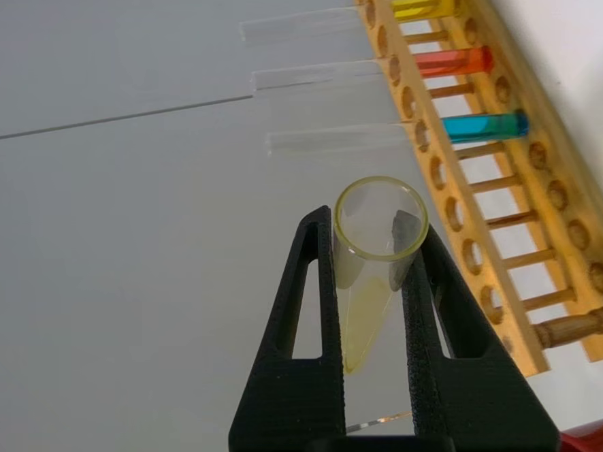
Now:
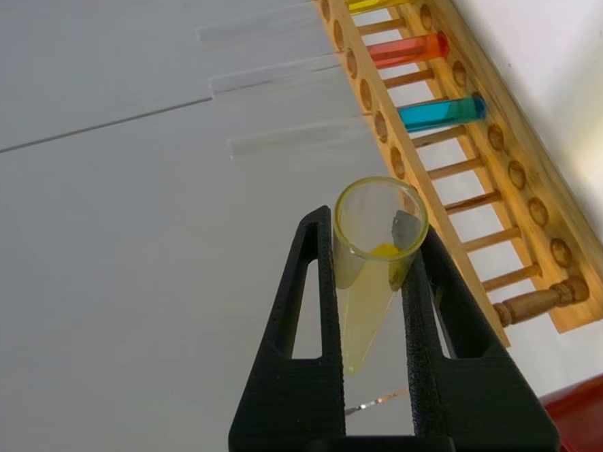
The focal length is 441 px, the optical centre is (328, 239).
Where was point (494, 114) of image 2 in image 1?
[538, 131]
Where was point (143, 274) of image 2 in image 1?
[157, 269]
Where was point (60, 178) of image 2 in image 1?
[80, 166]
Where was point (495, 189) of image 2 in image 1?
[531, 209]
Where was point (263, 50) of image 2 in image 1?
[294, 56]
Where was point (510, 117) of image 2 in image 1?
[555, 136]
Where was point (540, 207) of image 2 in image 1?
[580, 229]
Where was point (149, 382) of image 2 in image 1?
[154, 380]
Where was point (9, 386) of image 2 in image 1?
[9, 373]
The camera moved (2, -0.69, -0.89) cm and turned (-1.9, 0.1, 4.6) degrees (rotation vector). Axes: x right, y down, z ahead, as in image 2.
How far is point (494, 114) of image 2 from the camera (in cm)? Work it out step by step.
Match in image 1: (538, 131)
Lens distortion: small
With the camera's turn undone = (538, 131) rotated by (1.9, -0.1, -4.6) degrees = (529, 99)
Disparity in x = 529 − 494 = 35 px
Pixels from centre = 529 − 328 = 201 px
Depth = (focal length × move right − pixels from centre × move ahead) / disparity = (441 × 2 − 201 × (-0.89)) / 35 = (882 − (-178.89)) / 35 = 1060.89 / 35 = 30.3 cm
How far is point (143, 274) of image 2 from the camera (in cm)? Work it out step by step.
Match in image 1: (157, 269)
Lens distortion: small
With the camera's turn undone = (157, 269) rotated by (1.9, -0.1, -4.6) degrees = (159, 268)
Disparity in x = 159 − 143 = 16 px
Pixels from centre = 159 − 328 = -169 px
Depth = (focal length × move right − pixels from centre × move ahead) / disparity = (441 × 2 − (-169) × (-0.89)) / 16 = (882 − 150.41) / 16 = 731.59 / 16 = 45.7 cm
